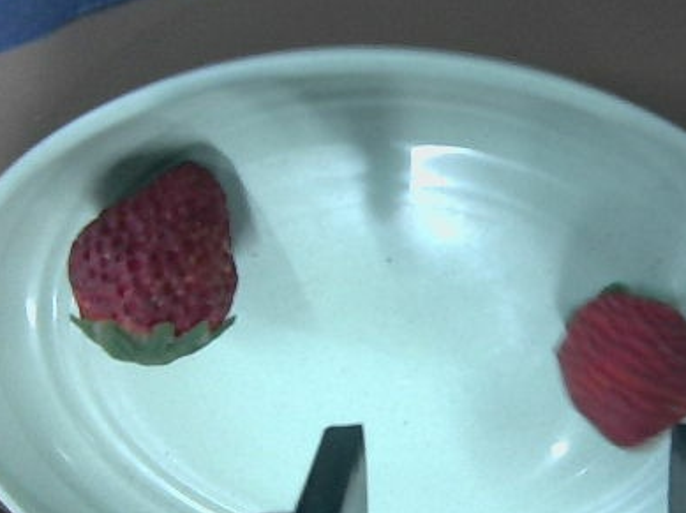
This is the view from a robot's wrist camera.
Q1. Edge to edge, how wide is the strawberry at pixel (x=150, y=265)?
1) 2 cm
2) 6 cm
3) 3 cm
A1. 3) 3 cm

